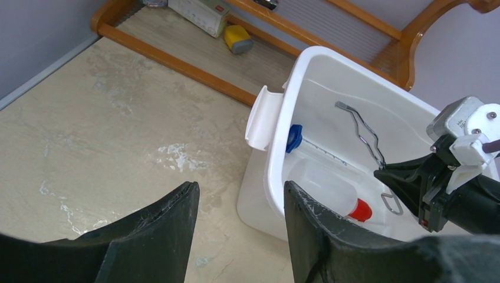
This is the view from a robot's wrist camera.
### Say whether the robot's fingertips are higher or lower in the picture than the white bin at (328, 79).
lower

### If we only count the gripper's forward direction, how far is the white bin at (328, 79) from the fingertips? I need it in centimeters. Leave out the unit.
21.8

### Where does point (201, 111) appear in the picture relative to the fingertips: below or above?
above

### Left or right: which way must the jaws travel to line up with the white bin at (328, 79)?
right

